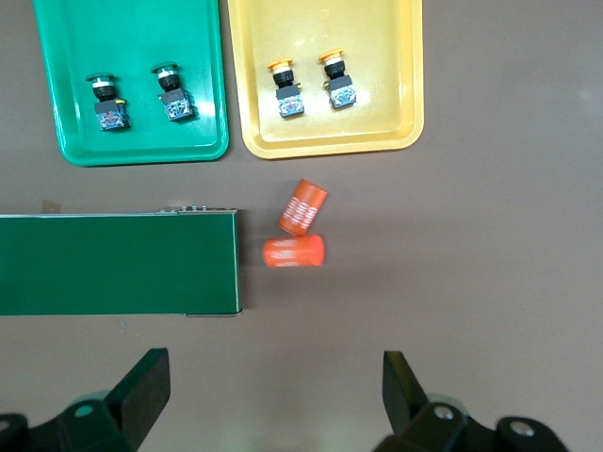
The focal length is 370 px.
[INFO] the yellow tray at (377, 122) range from camera (centimetres): 55.4
[INFO] the point at (586, 288) depth (from camera) (centimetres): 60.4
[INFO] the green tray at (142, 142) distance from viewpoint (centimetres): 55.9
[INFO] the point at (464, 60) z-depth (centimetres): 53.4
[INFO] straight-line distance the green tray at (142, 142) to the yellow tray at (377, 122) (centimetres): 36.1
[INFO] the point at (360, 133) distance to camera (centimetres): 55.7
[INFO] more distant: the point at (398, 380) or the point at (246, 40): point at (246, 40)
[INFO] lens-to-point at (582, 410) distance (centimetres): 64.8
